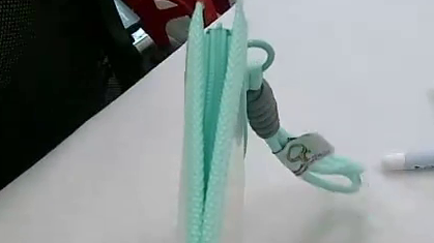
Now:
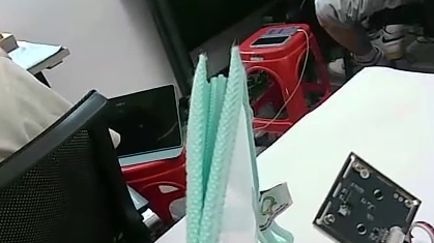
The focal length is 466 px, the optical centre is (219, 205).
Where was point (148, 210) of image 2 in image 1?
[140, 30]
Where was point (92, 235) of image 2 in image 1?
[71, 58]
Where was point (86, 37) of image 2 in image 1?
out of view
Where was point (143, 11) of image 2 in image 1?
out of view
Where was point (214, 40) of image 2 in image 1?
out of view
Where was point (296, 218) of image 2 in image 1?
[334, 58]
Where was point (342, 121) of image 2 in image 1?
out of view
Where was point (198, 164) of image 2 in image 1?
moved
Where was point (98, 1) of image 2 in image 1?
out of view
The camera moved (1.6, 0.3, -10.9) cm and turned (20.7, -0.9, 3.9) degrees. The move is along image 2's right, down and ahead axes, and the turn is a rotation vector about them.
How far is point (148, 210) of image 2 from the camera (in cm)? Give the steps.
Match in image 1: (140, 30)
Lens distortion: small
Without the rotation = (140, 30) rotated by (-20.7, 0.9, -3.9) degrees = (147, 211)
Disparity in x = 147 - 148 = -1 px, too small to triangulate
Estimated depth ≈ 88.2 cm
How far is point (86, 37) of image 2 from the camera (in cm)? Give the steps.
Match in image 1: out of view, so can't triangulate
Estimated depth ≈ 223.8 cm
